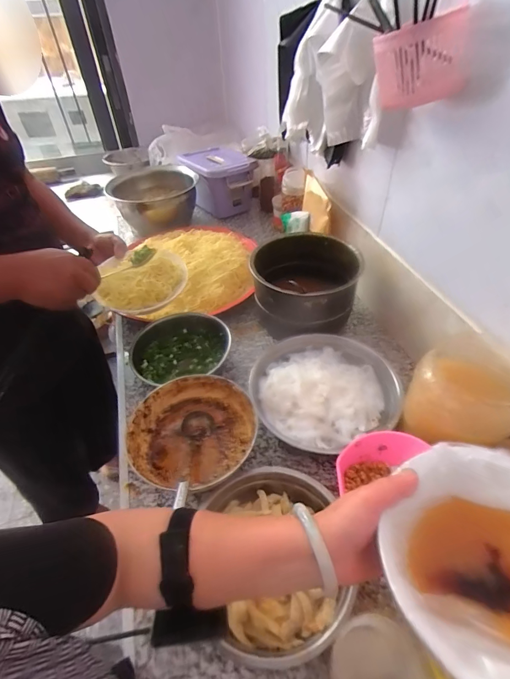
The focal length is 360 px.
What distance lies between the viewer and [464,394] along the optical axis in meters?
0.441

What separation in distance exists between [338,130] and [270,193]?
560mm

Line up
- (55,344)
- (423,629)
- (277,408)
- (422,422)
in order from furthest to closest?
(55,344), (277,408), (422,422), (423,629)

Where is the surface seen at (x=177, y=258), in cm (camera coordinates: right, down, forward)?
(-16.7, -17.3, 76.4)

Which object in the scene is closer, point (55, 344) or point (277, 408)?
point (277, 408)

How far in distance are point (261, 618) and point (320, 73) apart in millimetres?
875

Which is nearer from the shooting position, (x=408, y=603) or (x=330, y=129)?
(x=408, y=603)

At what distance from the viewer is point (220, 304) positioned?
0.856 meters

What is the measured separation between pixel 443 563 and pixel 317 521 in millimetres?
114

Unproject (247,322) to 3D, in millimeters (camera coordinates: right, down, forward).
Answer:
(-19, -40, 854)

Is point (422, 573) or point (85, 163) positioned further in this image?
point (85, 163)

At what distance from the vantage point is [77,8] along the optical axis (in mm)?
1831

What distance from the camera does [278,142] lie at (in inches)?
43.34

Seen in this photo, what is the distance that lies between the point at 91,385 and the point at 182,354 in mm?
268

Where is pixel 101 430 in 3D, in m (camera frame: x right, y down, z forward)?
(-0.394, 0.233, 0.913)

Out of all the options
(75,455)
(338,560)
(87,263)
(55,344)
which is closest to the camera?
(338,560)

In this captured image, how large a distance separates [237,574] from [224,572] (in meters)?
0.010

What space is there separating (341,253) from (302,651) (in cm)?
71.1

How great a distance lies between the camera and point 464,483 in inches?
13.47

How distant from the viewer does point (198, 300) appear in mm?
862

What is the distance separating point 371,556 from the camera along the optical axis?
30.2 cm

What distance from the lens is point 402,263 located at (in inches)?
27.13

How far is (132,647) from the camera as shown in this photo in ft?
1.428
